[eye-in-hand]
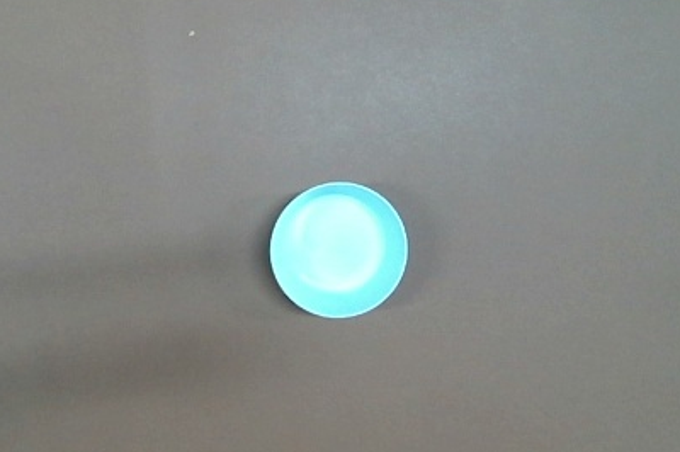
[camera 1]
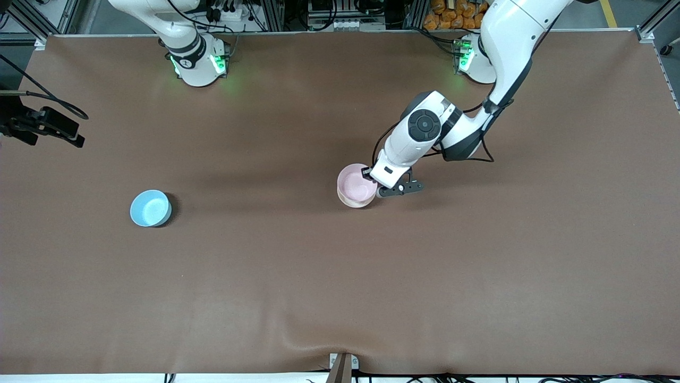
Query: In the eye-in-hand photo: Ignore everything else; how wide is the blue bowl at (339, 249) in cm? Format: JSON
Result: {"result_cm": 12.3}
